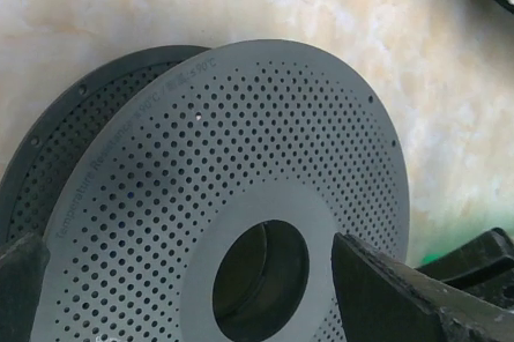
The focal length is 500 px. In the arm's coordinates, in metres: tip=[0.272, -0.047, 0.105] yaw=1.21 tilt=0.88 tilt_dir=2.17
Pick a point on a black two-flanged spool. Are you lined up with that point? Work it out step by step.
Black two-flanged spool: pixel (208, 156)
Where the gripper would land, going straight down: (142, 218)
Offset right in the picture ≈ 0.027 m
Offset up in the picture ≈ 0.019 m
Picture right, in the arm's axes = (cos(yaw), sin(yaw)) = (cos(1.21), sin(1.21)) = (0.353, 0.936)
Picture up, in the arm's axes = (-sin(yaw), cos(yaw)) = (-0.936, 0.353)
Move = offset right · picture right + offset up · picture up = 0.027 · (0.353, 0.936) + 0.019 · (-0.936, 0.353) = (-0.008, 0.032) m
Target = tip + move = (0.272, -0.047) + (-0.008, 0.032) = (0.264, -0.015) m
Distance to move = √((-0.008)² + 0.032²) = 0.033 m
Lined up (within 0.02 m)? 0.033 ≥ 0.02, so no
